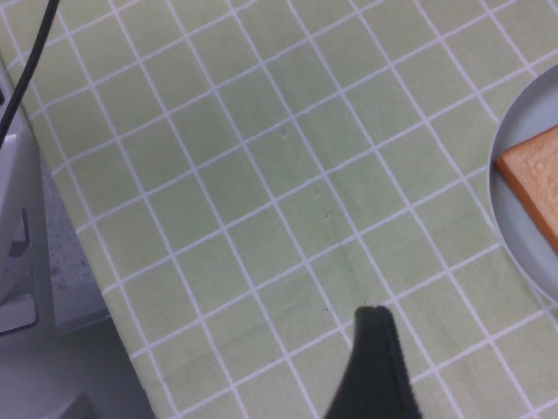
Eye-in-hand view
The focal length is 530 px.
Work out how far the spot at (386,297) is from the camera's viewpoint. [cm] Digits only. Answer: 33.8
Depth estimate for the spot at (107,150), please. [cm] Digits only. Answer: 38.8
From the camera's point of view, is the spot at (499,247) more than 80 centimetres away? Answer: No.
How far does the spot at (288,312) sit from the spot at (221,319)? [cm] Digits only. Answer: 4.5
